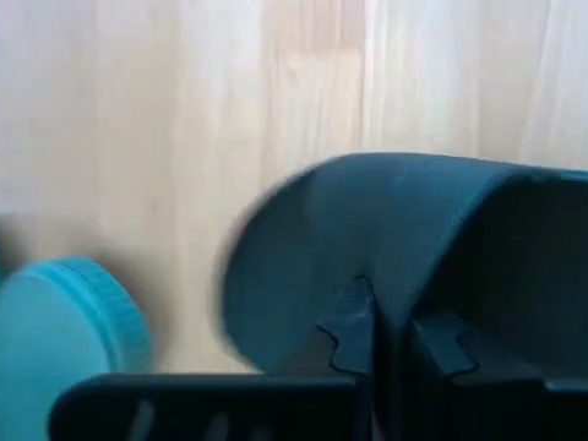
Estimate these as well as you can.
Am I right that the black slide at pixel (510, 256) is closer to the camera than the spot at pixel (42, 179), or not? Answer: yes
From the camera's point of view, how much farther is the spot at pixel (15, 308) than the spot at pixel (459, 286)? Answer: 1.9in
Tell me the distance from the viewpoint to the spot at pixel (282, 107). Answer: 6.5in
